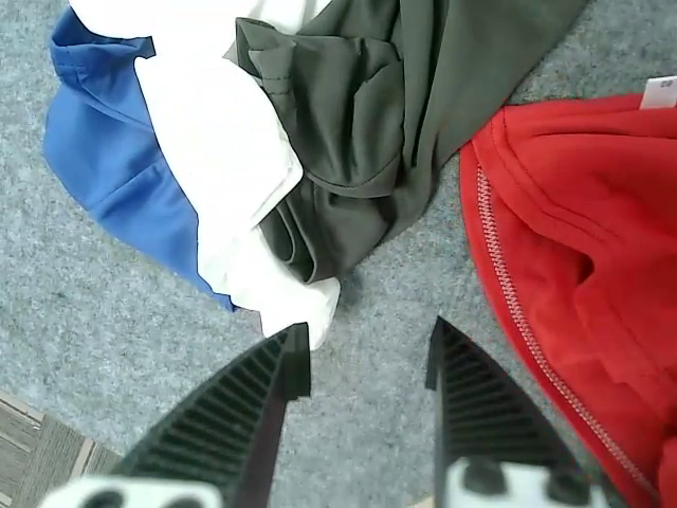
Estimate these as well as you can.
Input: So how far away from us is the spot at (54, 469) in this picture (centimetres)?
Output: ~109.0 centimetres
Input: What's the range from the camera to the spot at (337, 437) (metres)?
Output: ~0.274 metres
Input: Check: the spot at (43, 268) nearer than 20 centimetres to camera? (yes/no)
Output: No
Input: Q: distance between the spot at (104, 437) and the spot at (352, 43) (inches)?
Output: ~10.7 inches
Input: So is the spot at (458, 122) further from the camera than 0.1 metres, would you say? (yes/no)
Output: Yes
